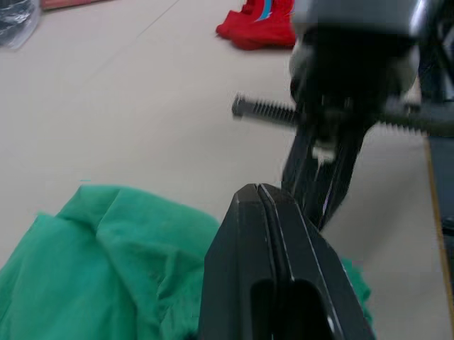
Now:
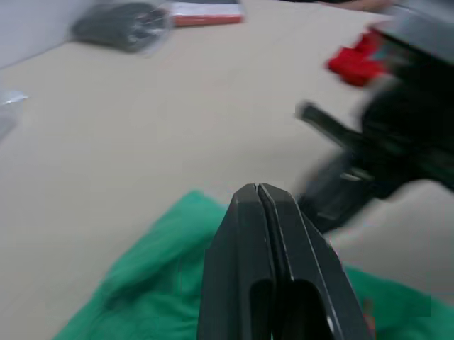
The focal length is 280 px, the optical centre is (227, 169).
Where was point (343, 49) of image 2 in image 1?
[232, 13]
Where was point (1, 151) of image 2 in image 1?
out of view
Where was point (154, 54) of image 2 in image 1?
[24, 46]
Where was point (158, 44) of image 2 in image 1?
[26, 34]
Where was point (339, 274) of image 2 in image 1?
on the gripper
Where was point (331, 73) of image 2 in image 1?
[223, 40]
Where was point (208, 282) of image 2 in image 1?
on the gripper
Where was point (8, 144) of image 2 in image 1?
out of view
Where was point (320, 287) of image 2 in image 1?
on the gripper
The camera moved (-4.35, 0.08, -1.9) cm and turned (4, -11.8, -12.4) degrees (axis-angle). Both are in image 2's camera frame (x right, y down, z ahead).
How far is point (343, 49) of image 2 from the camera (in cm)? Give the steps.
Match in image 1: (232, 13)
Lens distortion: small
Corrected for the turn = (232, 13) rotated by (-4, 11.8, 12.4) degrees = (321, 43)
Disparity in x = 321 - 343 = -22 px
Pixels from centre = 321 - 227 = 94 px
Depth = (focal length * move right - pixels from centre * move ahead) / disparity = (280 * (-4.35) - 94 * (-1.9)) / (-22) = (-1218 - (-178.6)) / (-22) = -1039.4 / (-22) = 47.2 cm
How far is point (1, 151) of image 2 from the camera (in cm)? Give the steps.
Match in image 1: out of view, so can't triangulate
Estimated depth: about 33.8 cm
